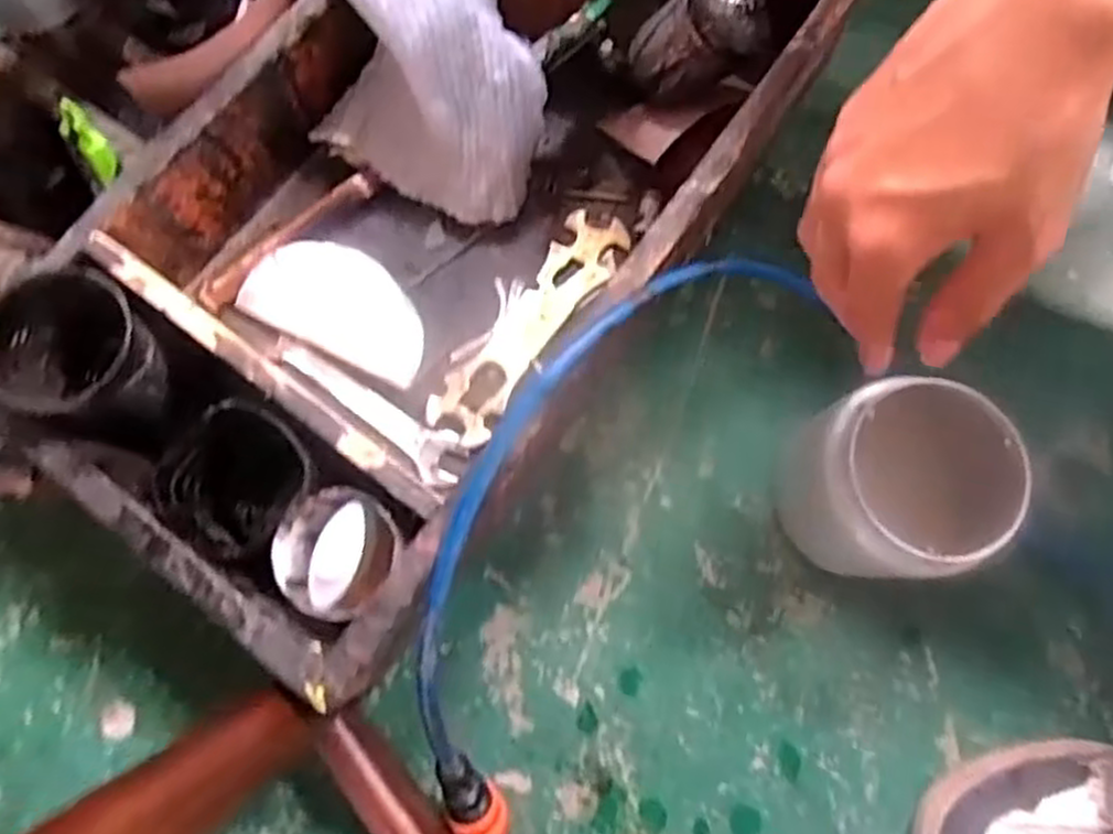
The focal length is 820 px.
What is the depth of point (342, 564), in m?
0.36
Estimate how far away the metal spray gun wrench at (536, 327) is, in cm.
49.4
